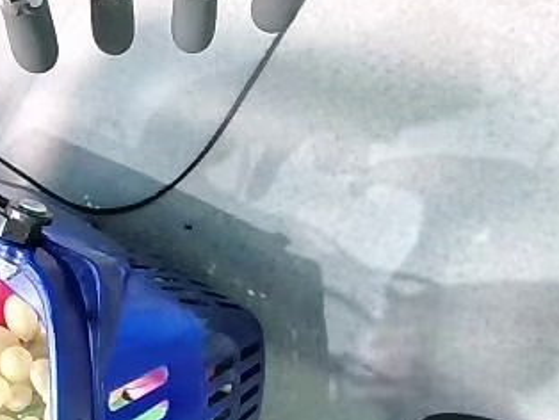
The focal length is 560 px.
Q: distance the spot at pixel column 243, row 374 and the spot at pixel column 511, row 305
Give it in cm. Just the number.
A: 23.2
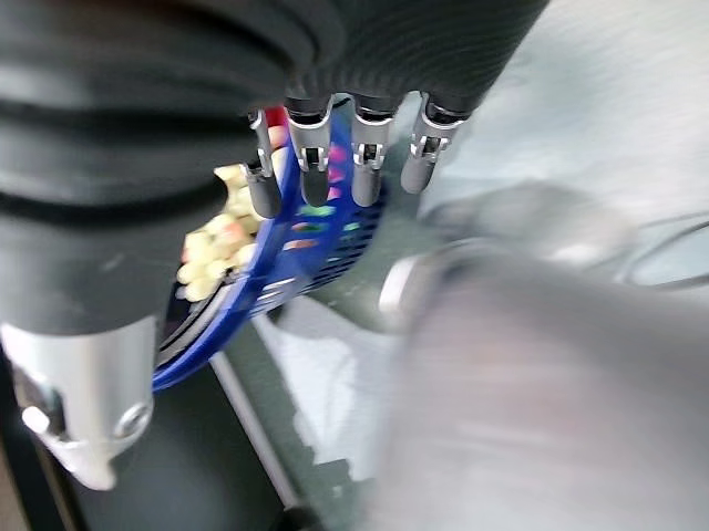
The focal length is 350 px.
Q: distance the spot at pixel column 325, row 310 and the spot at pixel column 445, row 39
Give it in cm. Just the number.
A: 56.1
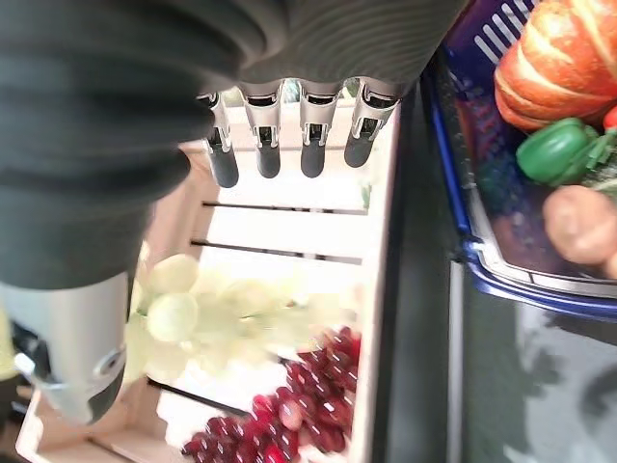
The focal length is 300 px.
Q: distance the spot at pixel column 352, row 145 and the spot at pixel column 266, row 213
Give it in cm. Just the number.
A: 32.6
